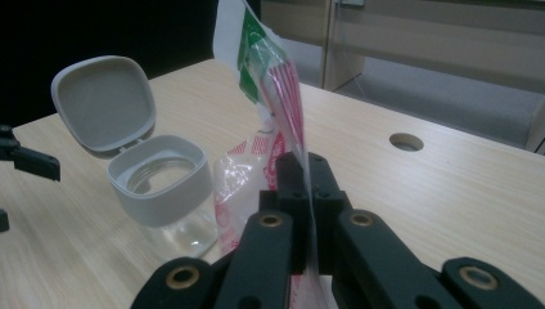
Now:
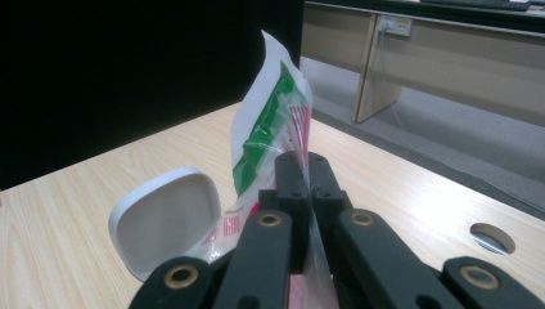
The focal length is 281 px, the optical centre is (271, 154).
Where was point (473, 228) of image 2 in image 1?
[393, 138]
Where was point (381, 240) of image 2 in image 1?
on the gripper
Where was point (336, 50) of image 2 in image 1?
[297, 26]
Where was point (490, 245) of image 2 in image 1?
[405, 147]
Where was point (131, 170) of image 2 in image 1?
hidden
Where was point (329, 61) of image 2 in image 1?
[292, 36]
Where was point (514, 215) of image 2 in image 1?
[429, 127]
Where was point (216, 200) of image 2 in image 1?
[149, 93]
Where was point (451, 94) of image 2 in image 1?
[406, 59]
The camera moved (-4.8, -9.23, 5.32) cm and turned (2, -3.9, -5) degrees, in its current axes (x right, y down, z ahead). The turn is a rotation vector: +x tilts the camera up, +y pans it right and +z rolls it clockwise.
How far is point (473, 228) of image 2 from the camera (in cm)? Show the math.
In image 1: (393, 138)
Lens distortion: small
Without the rotation = (393, 138) rotated by (-2, 3.9, 5) degrees = (417, 159)
Parallax in y = 159 − 228 = -69 px
Pixels from centre = 159 − 154 = 5 px
Depth = (focal length × move down − pixels from centre × move ahead) ÷ parallax = (281 × (-9.23) − 5 × 5.32) ÷ (-69) = (-2593.63 − 26.6) ÷ (-69) = -2620.23 ÷ (-69) = 38.0 cm
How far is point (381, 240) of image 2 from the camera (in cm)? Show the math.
In image 1: it moves with the camera, so can't triangulate
Depth ≈ 6.2 cm
